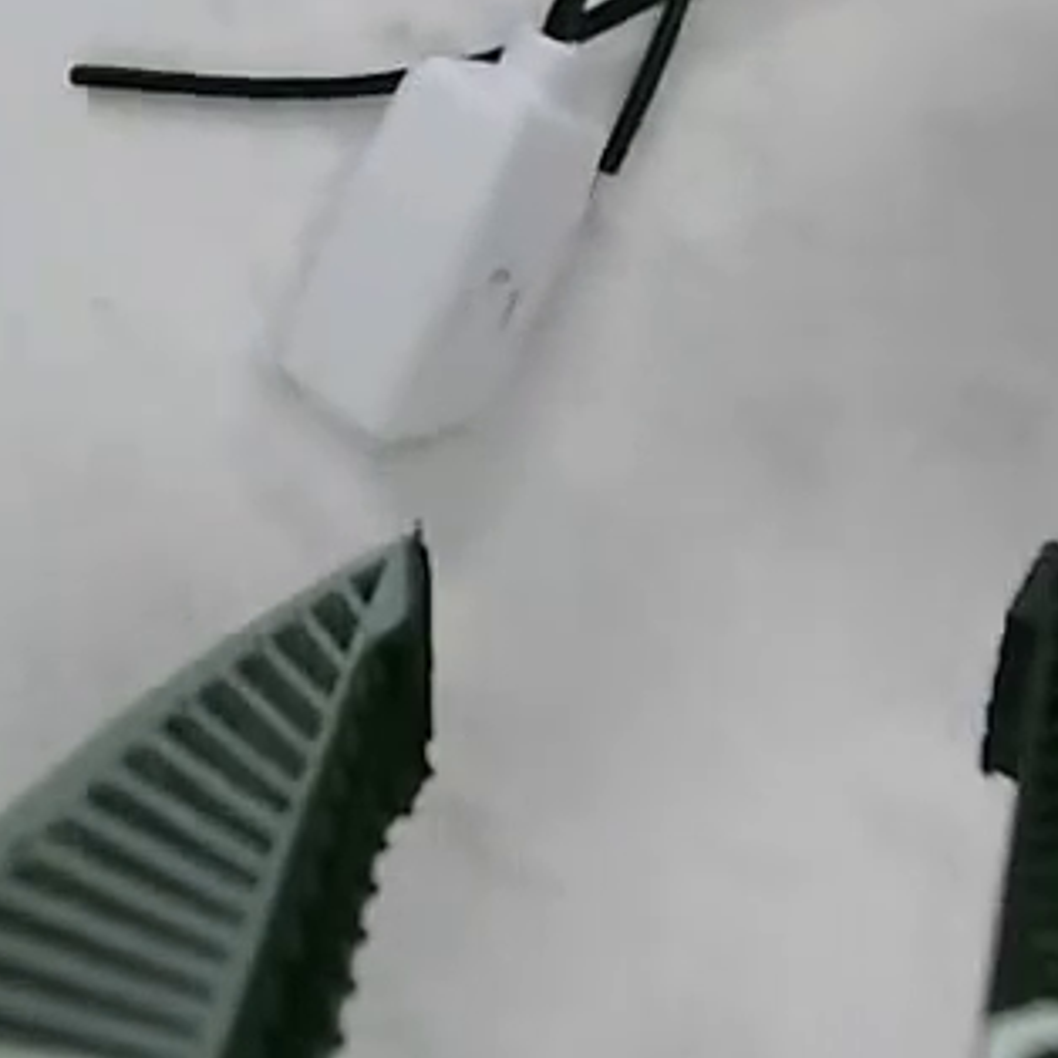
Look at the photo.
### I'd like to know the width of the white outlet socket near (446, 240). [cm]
3.4

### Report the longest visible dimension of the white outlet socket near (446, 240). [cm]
5.6

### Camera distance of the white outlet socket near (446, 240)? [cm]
19.1

